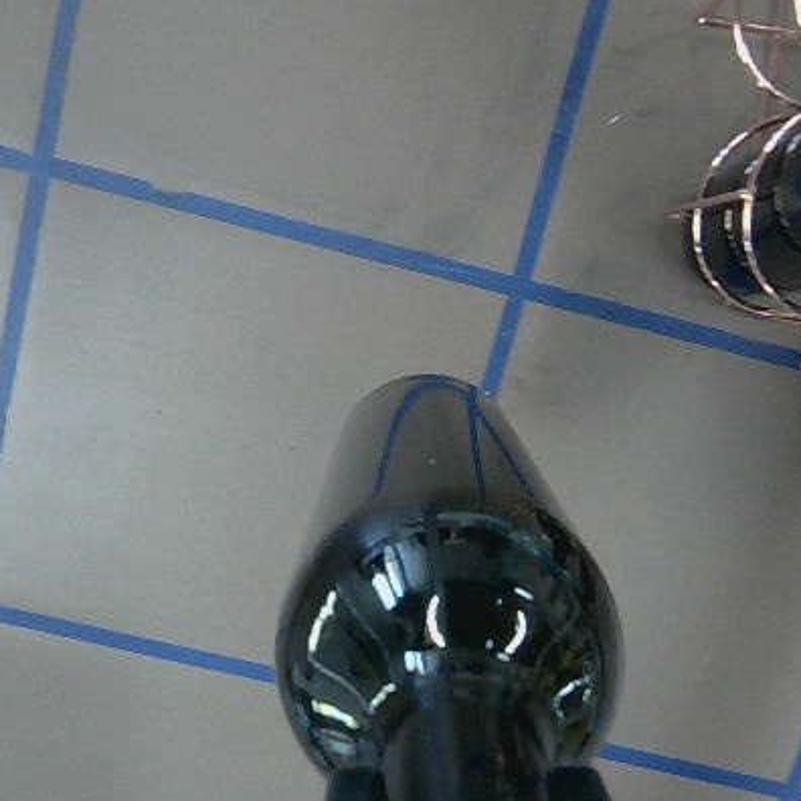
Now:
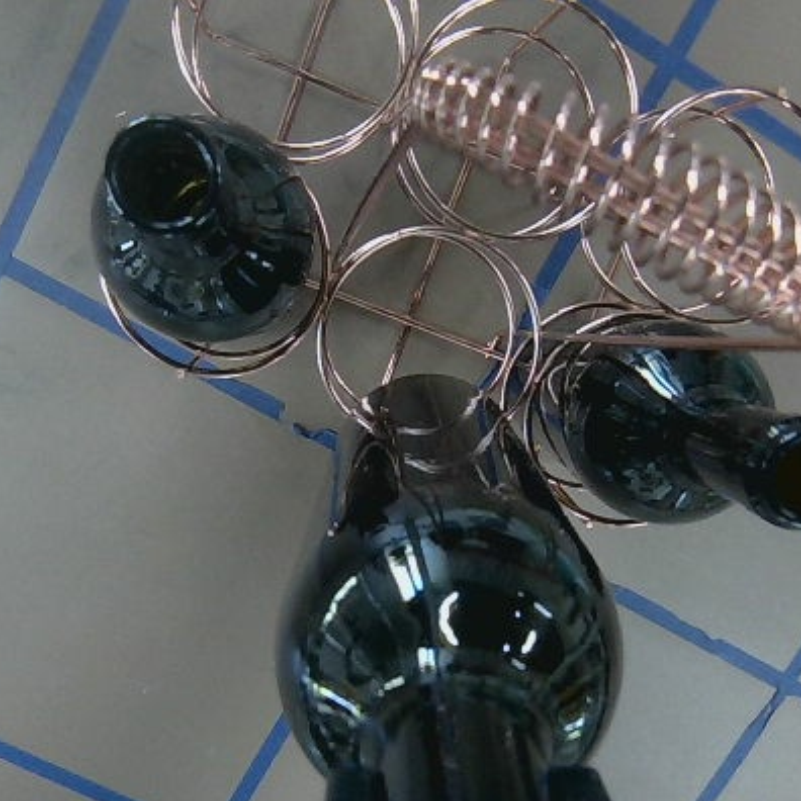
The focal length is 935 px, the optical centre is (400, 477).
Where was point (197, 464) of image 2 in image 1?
[727, 432]
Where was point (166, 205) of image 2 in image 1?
moved
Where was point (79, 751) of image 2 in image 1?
[653, 729]
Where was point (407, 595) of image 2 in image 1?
moved
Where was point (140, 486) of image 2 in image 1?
[677, 466]
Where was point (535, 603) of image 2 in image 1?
moved
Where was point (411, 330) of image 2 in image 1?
out of view
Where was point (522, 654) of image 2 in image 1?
moved
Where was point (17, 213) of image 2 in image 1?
[530, 239]
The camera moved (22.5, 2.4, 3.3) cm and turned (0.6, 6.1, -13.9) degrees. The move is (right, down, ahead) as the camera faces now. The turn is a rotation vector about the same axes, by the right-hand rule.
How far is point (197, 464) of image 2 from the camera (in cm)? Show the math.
Same point in image 1: (727, 432)
Lens distortion: small
Without the rotation = (727, 432) rotated by (-0.6, -6.1, 13.9) degrees = (620, 509)
Parallax in x = 620 - 197 = 423 px
Pixels from centre = 620 - 400 = 220 px
Depth = (focal length * move right - pixels from centre * move ahead) / parallax = (935 * 22.5 - 220 * 3.3) / 423 = (21037.5 - 726) / 423 = 20311.5 / 423 = 48.0 cm
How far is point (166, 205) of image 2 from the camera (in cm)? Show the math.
Same point in image 1: it moved, so can't triangulate
Depth by eye ~ 20.7 cm
